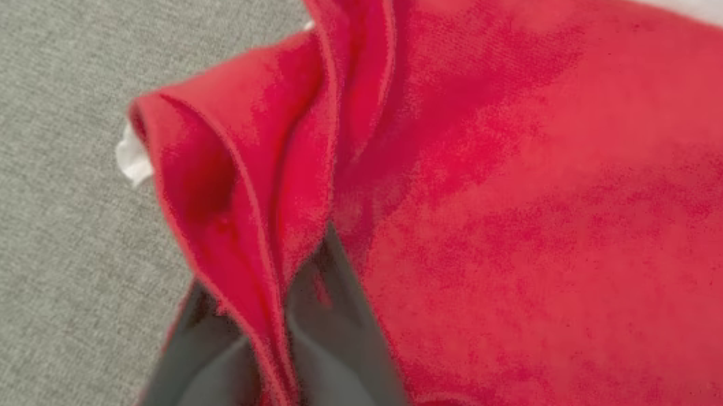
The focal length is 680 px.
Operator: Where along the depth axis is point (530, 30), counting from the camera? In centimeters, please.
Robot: 15.1
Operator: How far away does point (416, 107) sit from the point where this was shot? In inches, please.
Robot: 5.8
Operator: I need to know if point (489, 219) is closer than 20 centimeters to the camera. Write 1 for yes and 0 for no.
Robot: 1
